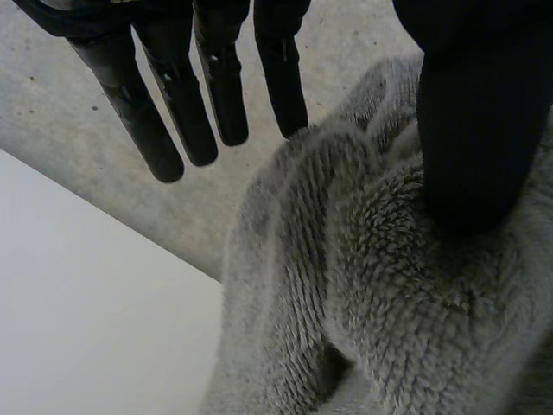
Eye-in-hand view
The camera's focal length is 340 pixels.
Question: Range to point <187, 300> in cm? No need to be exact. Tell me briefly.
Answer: About 47 cm from the camera.

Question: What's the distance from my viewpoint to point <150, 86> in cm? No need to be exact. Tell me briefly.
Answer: 48 cm or so.

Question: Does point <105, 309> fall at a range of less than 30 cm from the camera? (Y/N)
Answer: N

